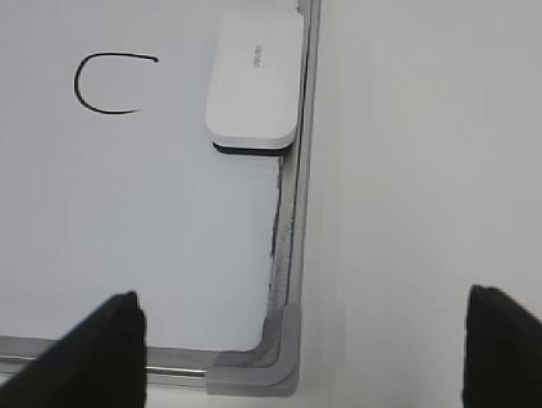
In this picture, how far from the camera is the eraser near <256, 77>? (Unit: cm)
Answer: 43.4 centimetres.
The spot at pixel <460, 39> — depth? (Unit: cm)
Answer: 50.3 centimetres from the camera.
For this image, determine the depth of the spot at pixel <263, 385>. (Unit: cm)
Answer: Somewhere near 32.5 centimetres.
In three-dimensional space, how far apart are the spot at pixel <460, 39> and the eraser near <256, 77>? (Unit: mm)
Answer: ~184 millimetres
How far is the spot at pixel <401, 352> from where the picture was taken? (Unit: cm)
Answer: About 34.6 centimetres from the camera.
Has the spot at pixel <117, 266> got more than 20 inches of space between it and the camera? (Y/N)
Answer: N
